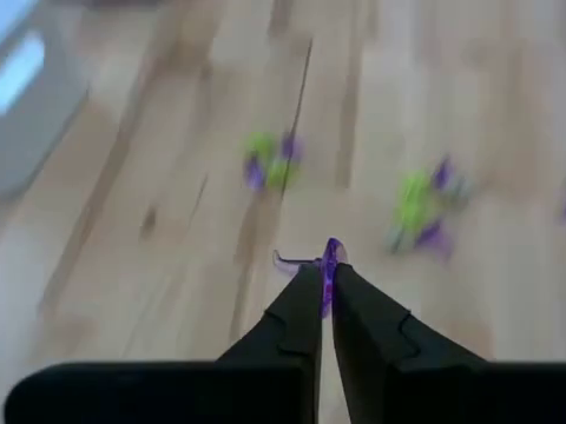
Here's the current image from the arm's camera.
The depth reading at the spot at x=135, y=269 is 235 mm.
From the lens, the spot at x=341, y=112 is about 295 mm away.
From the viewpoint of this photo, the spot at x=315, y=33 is 342 mm away.
